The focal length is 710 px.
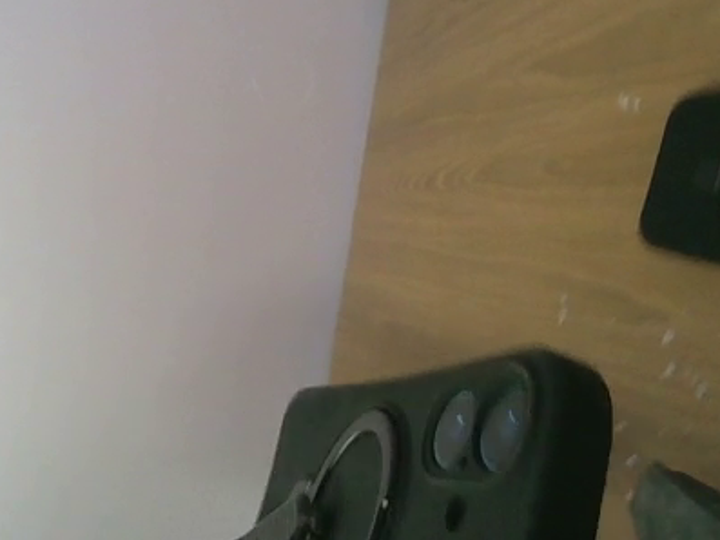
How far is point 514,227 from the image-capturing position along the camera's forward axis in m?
0.492

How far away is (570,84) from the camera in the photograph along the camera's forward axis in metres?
0.455

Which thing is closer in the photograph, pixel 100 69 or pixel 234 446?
pixel 100 69

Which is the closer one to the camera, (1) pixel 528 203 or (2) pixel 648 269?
(2) pixel 648 269

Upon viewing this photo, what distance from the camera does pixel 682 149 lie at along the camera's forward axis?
0.341 metres

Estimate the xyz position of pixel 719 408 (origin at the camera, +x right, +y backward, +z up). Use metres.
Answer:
(0.152, -0.312, -0.059)

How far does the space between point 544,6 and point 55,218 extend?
56.5cm

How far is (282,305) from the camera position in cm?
87.1

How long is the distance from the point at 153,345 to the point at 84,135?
0.256 m

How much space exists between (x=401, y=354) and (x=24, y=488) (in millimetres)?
486

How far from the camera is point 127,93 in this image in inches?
31.45

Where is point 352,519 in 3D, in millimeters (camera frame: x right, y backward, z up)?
(-2, -174, -61)

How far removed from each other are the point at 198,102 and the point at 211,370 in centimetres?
32.1

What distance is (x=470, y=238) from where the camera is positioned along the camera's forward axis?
550 millimetres

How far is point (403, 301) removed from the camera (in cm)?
65.6

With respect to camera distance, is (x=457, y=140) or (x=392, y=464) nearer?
(x=392, y=464)

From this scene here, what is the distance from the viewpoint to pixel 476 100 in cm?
57.6

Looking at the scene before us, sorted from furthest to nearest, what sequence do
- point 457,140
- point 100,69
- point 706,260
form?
point 100,69, point 457,140, point 706,260

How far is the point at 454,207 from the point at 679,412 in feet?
0.942

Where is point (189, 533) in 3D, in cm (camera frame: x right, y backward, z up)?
(-21.1, -86.3, -32.7)

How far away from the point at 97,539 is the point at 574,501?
2.783 feet

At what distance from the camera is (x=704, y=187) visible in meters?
0.323

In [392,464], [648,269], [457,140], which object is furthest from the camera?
[457,140]
